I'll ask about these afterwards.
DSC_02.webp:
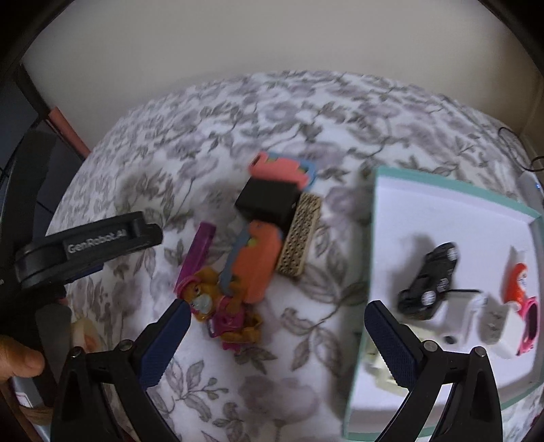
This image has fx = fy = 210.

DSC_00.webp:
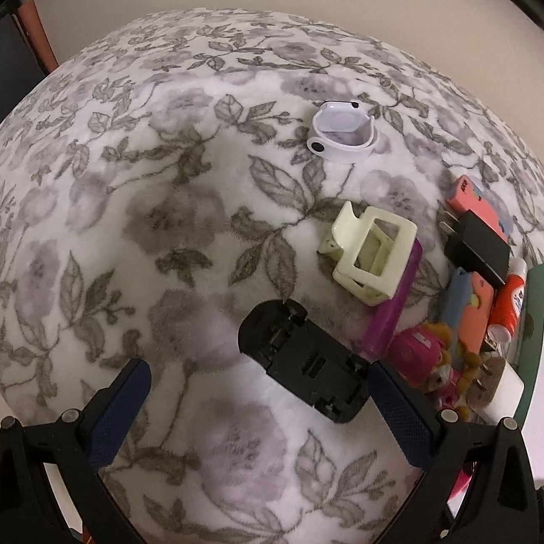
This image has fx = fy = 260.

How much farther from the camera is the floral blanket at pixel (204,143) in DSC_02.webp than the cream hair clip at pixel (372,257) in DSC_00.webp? 5.4 inches
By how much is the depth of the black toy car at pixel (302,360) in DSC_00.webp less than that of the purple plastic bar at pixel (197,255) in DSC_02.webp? 3.1 inches
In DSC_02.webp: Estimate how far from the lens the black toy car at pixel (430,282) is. 4.9 inches
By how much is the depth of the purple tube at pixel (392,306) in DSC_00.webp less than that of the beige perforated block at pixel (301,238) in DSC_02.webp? 1.6 inches
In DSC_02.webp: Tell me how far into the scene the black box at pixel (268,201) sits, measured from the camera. 7.3 inches
